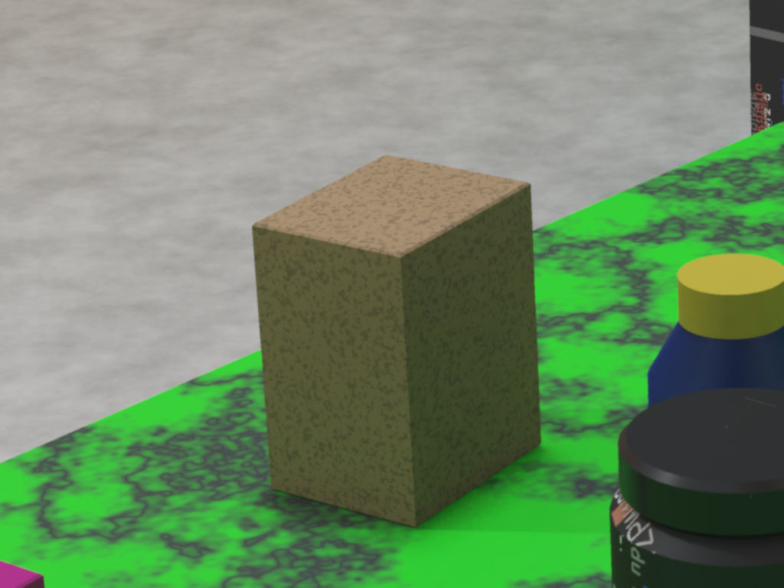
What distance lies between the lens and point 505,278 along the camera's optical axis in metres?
1.025

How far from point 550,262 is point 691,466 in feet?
1.311

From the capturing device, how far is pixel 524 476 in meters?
1.040

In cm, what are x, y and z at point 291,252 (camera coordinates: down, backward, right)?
(-1.2, -100.1, -3.0)

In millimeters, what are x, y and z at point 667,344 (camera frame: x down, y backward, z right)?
(14, -932, 76)

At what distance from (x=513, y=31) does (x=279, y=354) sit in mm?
2544

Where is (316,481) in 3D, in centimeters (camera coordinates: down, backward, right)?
(5.7, -102.7, -2.3)

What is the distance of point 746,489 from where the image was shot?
0.797 m

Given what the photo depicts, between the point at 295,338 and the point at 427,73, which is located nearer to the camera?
the point at 295,338

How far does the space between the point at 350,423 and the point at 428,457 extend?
26mm

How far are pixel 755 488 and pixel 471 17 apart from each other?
2813mm

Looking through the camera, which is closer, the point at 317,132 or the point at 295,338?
the point at 295,338

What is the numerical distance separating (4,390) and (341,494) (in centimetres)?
173.9

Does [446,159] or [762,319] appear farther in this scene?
[446,159]

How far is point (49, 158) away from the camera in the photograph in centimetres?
325.0

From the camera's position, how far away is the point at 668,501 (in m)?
0.805

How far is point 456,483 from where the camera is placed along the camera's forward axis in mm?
1023

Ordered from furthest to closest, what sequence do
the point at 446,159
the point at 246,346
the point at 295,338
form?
the point at 446,159 > the point at 246,346 > the point at 295,338

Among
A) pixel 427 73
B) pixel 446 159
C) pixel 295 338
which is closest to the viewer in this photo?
pixel 295 338

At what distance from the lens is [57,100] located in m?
3.409

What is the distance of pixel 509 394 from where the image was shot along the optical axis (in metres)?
1.039

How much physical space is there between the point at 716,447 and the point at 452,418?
207mm

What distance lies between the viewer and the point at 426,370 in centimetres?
99.8
